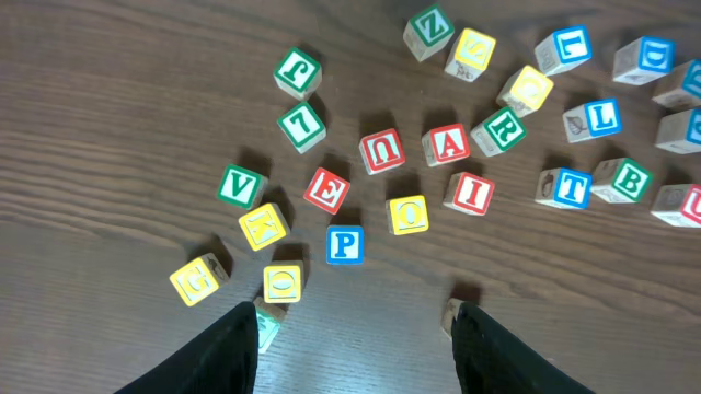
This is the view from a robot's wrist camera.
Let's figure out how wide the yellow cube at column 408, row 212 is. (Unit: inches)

Probably around 1.2 inches.

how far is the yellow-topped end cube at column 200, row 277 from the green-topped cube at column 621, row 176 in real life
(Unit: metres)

Straight line: 0.366 metres.

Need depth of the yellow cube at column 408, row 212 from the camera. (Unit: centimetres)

It's about 29.6 centimetres away.

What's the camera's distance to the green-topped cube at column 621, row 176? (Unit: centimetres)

Depth: 30.7 centimetres.

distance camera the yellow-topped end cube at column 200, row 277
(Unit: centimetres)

The yellow-topped end cube at column 200, row 277 sits about 28.6 centimetres away.

